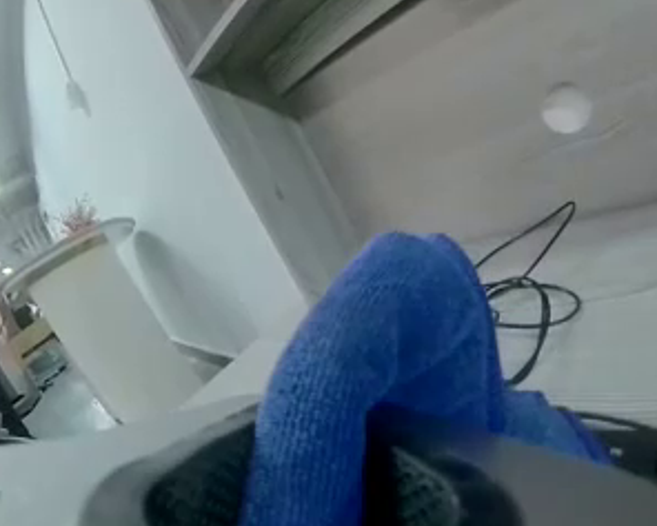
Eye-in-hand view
Prompt: Which is the closer of the two, the point at (187, 72) or the point at (72, 227)?
Response: The point at (187, 72), it seems.

Prompt: The point at (165, 205) and the point at (487, 358): which one is nearer to the camera?
Response: The point at (487, 358), by the look of it.

Prompt: Camera distance of the point at (285, 418)? A rough figure will do.
Response: It's about 77 millimetres away.

Prompt: Can you see whether the point at (278, 205) or the point at (571, 362) is farther from the camera?
Response: The point at (278, 205) is more distant.

